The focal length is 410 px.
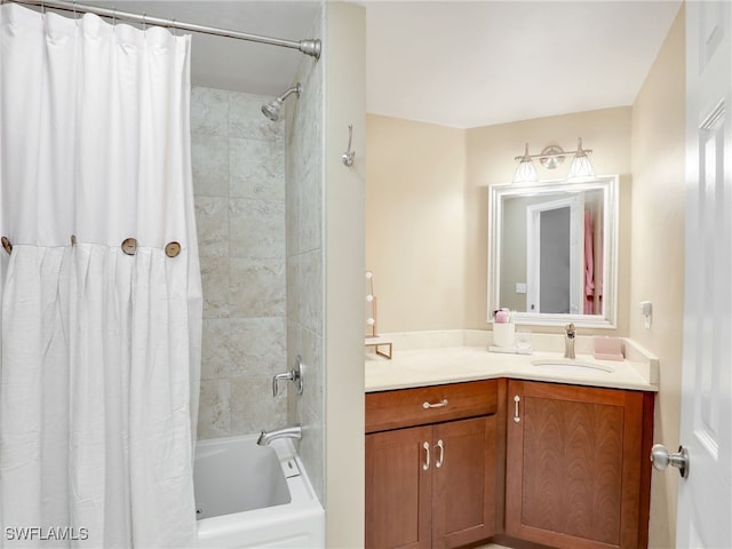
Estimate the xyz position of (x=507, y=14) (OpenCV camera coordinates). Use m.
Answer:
(0.54, -0.99, 1.57)

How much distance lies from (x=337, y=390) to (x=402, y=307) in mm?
1160

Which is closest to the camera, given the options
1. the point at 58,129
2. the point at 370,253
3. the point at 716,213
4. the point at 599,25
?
the point at 716,213

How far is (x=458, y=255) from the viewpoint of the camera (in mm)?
2727

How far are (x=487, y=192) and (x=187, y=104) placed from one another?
6.27 ft

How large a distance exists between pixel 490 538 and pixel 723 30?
2.28 metres

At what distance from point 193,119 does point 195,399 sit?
1.41 m

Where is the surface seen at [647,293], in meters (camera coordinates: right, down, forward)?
(1.36, 0.09, 1.99)

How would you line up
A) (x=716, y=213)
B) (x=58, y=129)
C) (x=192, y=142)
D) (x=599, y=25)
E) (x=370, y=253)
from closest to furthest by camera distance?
(x=716, y=213)
(x=58, y=129)
(x=599, y=25)
(x=192, y=142)
(x=370, y=253)

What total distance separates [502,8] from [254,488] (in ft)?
7.73

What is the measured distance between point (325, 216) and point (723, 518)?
122cm

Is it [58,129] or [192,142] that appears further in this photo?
[192,142]

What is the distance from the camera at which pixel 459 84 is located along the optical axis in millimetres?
2139

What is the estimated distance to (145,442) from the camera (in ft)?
4.29

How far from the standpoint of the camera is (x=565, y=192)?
8.23ft

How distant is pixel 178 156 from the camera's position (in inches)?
54.0

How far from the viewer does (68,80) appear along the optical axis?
1281 millimetres

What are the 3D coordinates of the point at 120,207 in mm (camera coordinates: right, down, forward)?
(-775, -211, 1302)

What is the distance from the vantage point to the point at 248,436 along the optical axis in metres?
2.17

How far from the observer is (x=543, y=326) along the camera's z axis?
254cm

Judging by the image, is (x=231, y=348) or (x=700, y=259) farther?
(x=231, y=348)

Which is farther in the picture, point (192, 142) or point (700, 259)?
point (192, 142)

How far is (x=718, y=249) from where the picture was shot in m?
0.70
